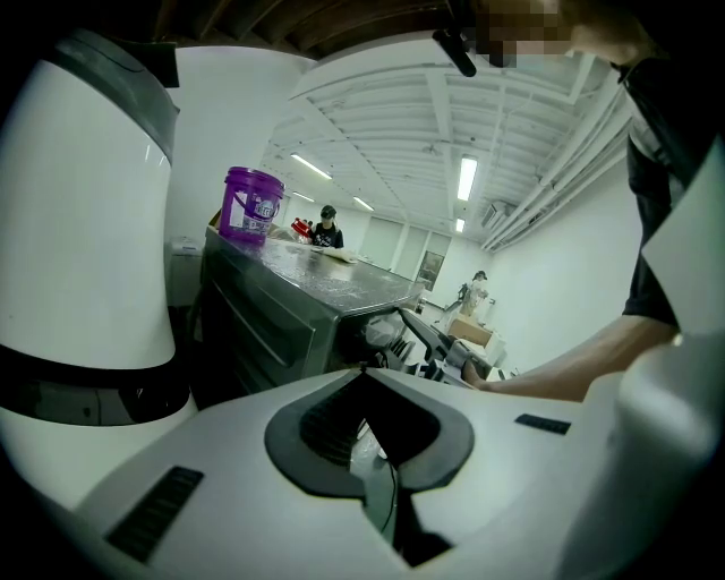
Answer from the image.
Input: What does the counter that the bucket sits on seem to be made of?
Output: Shiny metal, perhaps stainless steel
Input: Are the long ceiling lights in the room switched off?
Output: No, they are switched on.
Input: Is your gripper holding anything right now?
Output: No, your gripper doesn't appear to be holding anything.
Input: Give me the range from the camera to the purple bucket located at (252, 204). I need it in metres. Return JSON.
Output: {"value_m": 0.35}
